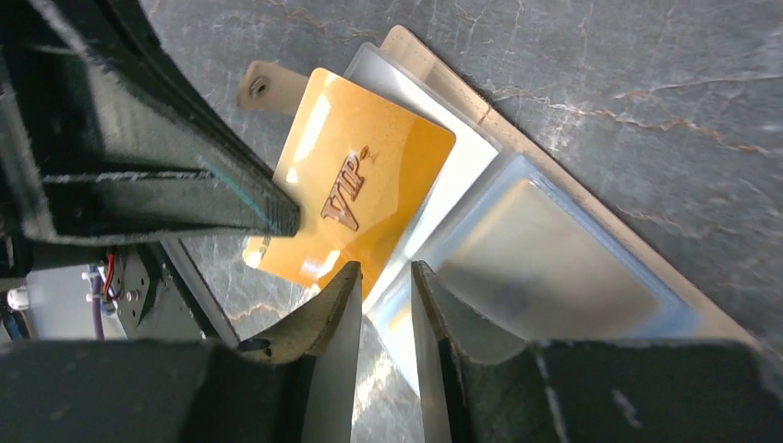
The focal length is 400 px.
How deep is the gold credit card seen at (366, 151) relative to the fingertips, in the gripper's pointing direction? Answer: 3.1 cm
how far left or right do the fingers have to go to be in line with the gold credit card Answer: 0.7 cm left
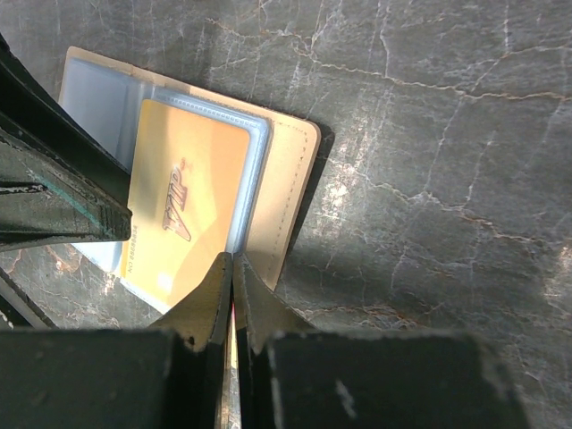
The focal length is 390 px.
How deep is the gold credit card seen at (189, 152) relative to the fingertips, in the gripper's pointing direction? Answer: 3.5 cm
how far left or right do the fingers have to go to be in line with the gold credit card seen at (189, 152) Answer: 1.7 cm left
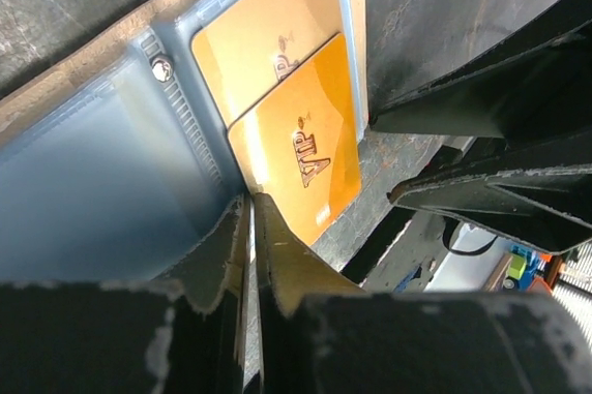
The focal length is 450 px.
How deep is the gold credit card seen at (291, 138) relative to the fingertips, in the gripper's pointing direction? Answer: 1.5 cm
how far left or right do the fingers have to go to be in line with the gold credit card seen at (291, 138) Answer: 1.3 cm right
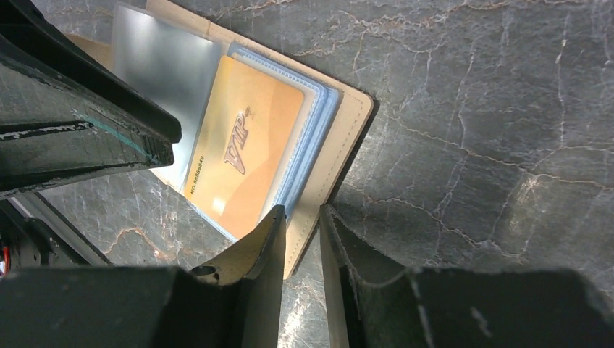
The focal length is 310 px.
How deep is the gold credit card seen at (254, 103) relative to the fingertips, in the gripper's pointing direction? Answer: 4.2 cm
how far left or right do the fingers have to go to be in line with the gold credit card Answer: 2.4 cm left
